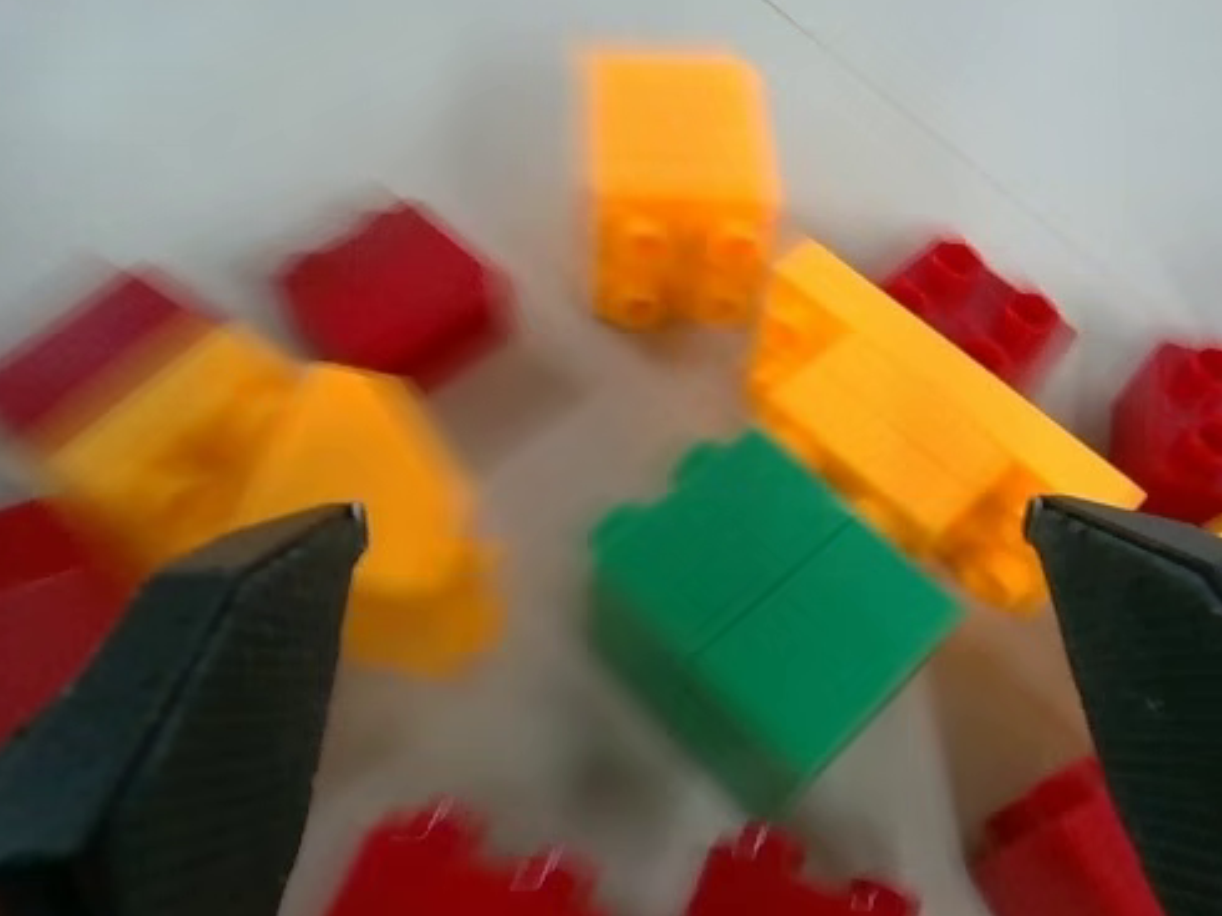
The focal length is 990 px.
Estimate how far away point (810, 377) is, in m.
0.15
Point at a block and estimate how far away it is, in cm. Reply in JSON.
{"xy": [680, 155], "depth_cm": 16.7}
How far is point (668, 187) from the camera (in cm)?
16.2
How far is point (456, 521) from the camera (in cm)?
12.5
